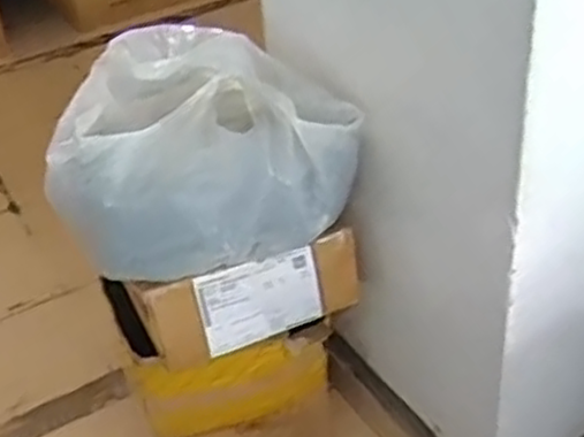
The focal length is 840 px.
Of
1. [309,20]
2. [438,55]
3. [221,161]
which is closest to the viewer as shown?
[438,55]

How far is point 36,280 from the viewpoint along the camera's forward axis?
2.15m

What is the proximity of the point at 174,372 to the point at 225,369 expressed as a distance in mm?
88

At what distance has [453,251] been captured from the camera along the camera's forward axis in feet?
3.99

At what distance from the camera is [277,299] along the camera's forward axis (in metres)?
1.39

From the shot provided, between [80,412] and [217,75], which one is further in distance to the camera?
[80,412]

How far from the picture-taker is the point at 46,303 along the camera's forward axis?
6.813ft

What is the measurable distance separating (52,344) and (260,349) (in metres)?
0.74

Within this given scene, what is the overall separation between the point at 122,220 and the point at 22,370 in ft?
2.82

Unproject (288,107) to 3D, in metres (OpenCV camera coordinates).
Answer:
(-0.005, -0.171, 1.284)

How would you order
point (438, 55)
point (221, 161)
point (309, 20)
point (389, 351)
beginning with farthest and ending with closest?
point (389, 351) → point (309, 20) → point (221, 161) → point (438, 55)

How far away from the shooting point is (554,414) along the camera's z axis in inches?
64.82

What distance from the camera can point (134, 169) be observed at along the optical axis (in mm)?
1239

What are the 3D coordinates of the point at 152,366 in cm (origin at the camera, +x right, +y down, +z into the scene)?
(-23.4, 24.8, 139.5)

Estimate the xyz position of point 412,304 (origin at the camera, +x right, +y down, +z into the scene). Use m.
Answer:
(0.197, 0.140, 1.372)

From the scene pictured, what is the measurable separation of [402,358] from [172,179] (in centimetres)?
53.5

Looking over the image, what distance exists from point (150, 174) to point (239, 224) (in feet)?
0.50

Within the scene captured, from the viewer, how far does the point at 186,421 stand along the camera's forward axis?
151.6 cm

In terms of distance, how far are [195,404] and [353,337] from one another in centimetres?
37.4

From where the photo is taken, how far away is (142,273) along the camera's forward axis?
129.2 cm

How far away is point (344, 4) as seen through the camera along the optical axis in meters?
1.28

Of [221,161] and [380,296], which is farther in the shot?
[380,296]

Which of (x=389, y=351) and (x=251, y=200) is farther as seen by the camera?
(x=389, y=351)
